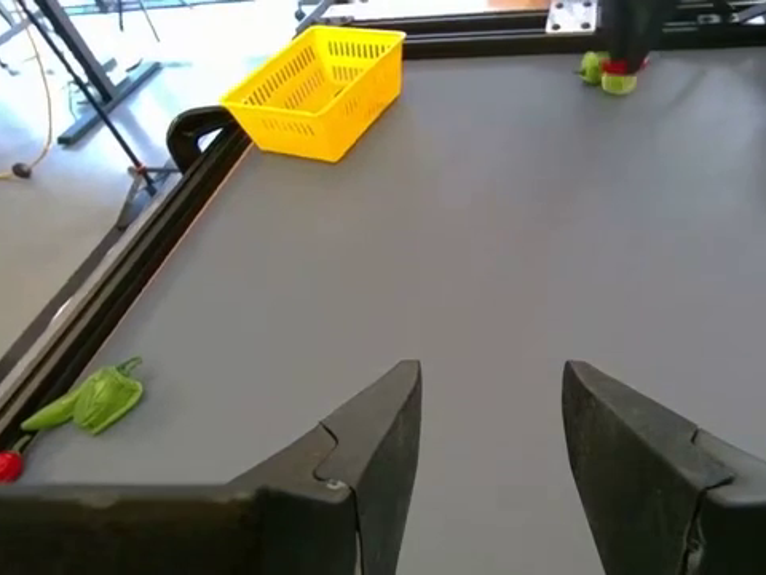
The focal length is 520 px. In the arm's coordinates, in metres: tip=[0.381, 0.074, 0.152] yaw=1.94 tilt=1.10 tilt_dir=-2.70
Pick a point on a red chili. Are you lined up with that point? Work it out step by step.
Red chili: pixel (3, 465)
Where the gripper would land if it went straight down: below the picture
Offset right in the picture ≈ -0.280 m
Offset up in the picture ≈ 0.062 m
Picture right, in the arm's axes = (cos(yaw), sin(yaw)) = (cos(1.94), sin(1.94)) = (-0.361, 0.933)
Picture up, in the arm's axes = (-sin(yaw), cos(yaw)) = (-0.933, -0.361)
Move = offset right × picture right + offset up × picture up = -0.280 × (-0.361, 0.933) + 0.062 × (-0.933, -0.361) = (0.043, -0.284) m
New position = tip + move = (0.381, 0.074) + (0.043, -0.284) = (0.424, -0.210) m
Length of the move = √(0.043² + (-0.284)²) = 0.287 m
Lined up (within 0.02 m)? 0.287 ≥ 0.02, so no
